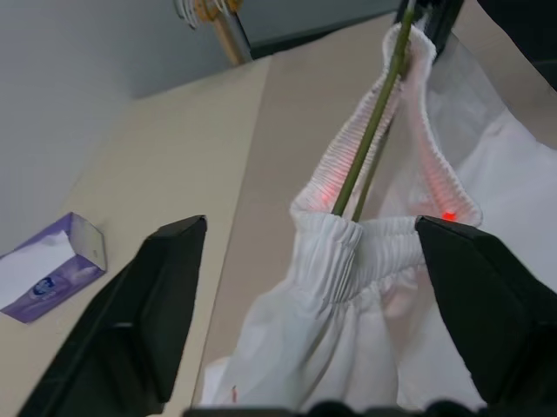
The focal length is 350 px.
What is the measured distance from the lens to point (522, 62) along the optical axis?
41.8cm

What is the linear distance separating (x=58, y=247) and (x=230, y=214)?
0.691 ft

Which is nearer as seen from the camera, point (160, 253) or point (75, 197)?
point (160, 253)

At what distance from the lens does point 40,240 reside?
1.438 feet

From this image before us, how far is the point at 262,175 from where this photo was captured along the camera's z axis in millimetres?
463

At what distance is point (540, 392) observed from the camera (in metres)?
0.060

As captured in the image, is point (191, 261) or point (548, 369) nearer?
point (548, 369)

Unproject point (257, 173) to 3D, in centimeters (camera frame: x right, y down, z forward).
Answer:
(-2.7, -5.3, 47.1)

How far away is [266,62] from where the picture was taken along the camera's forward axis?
727 millimetres

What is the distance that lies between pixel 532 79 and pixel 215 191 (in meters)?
0.413

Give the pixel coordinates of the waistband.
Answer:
[348,240]

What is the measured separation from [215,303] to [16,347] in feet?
0.919

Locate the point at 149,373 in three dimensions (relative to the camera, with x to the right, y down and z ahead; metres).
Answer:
(-0.026, 0.033, 0.069)

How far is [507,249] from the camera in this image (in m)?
0.075

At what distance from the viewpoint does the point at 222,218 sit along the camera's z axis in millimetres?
433

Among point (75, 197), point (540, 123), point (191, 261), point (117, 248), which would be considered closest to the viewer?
point (191, 261)

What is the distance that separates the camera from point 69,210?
610 millimetres

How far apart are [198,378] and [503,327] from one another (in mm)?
278
